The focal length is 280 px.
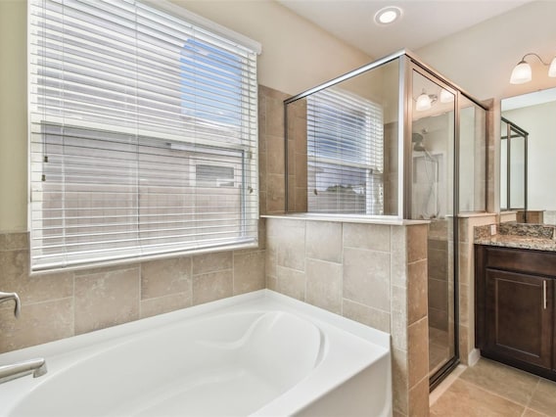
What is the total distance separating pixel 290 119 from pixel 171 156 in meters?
0.98

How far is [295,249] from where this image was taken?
1872 millimetres

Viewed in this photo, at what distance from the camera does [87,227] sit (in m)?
1.42

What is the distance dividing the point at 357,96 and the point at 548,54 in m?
1.42

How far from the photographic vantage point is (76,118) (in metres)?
1.38

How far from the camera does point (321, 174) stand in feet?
7.09

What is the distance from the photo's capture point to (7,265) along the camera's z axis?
123 centimetres

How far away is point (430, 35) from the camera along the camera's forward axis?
2.57m

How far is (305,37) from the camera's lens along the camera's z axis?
2351 millimetres

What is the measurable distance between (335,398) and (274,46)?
7.38 feet

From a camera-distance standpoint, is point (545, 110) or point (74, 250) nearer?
point (74, 250)

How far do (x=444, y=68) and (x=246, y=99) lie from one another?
6.43 feet

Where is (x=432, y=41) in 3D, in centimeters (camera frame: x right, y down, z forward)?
(147, -158, 266)

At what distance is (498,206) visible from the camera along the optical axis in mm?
2326

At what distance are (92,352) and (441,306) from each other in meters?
2.13

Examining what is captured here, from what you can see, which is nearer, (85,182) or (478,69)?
(85,182)

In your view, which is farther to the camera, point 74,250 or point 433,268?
point 433,268

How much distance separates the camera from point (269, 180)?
2110 millimetres

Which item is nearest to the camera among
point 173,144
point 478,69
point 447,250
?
point 173,144

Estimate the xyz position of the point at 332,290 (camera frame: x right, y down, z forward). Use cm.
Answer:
(32, 48, 164)

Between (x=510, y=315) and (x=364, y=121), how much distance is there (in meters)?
1.71

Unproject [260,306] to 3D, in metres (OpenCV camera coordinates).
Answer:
(-0.11, 0.66, 1.90)

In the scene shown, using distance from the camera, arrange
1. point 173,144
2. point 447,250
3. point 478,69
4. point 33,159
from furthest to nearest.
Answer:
point 478,69, point 447,250, point 173,144, point 33,159
